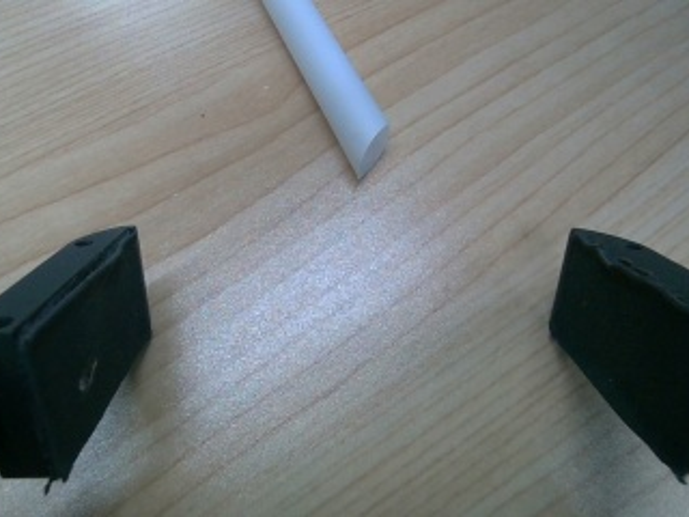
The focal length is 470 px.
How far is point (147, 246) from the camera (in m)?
0.108
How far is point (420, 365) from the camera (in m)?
0.099
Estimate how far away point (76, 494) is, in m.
0.088
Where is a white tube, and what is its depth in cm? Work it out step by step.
Position in the image: (356, 121)
Opposite edges: (312, 89), (352, 68)
Apparent size = √((352 − 312)² + (89 − 68)²) = 45 px
Physical size ≈ 1.1 cm
Depth = focal length × physical size / apparent size = 470 × 1.1 / 45 = 11.5 cm
